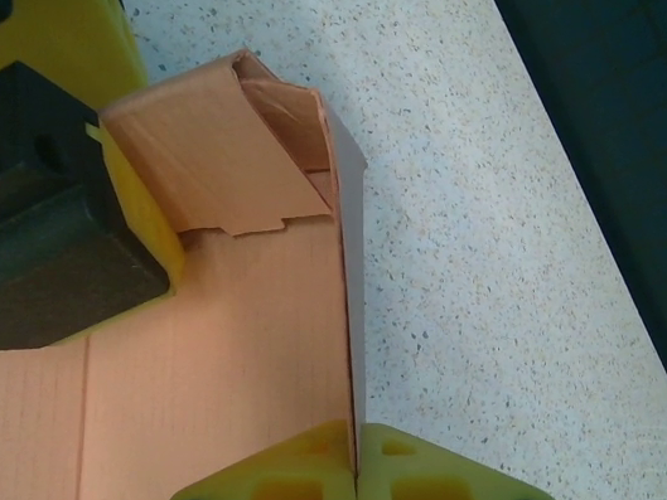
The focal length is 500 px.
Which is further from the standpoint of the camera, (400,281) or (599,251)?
(599,251)

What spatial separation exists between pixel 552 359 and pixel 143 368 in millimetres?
287

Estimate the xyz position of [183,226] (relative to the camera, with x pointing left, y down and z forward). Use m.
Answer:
(0.039, -0.006, 0.130)

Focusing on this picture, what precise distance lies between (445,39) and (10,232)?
342 millimetres

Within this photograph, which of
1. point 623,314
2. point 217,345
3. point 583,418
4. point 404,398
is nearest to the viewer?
point 217,345

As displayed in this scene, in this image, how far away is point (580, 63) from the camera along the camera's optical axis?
0.414 metres

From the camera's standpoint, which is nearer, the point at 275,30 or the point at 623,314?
the point at 275,30

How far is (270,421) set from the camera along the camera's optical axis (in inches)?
4.99

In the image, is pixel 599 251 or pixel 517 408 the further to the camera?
pixel 599 251

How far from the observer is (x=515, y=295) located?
1.075ft

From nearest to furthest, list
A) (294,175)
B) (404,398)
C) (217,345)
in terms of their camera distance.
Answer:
(294,175) < (217,345) < (404,398)

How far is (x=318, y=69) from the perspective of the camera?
272 millimetres

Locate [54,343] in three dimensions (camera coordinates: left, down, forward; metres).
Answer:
(0.065, 0.022, 0.116)

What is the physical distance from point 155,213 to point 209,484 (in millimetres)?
68

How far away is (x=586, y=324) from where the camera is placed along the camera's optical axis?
0.375 m

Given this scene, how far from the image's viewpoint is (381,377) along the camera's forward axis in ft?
0.793

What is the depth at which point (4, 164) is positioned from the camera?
7.0 centimetres

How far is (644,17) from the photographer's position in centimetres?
37.2

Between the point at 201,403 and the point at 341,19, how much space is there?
24.3cm

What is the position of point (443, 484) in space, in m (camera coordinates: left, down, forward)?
(-0.016, 0.034, 0.069)

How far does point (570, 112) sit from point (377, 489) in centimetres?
44.9

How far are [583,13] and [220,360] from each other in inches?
16.50

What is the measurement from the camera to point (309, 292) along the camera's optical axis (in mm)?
127
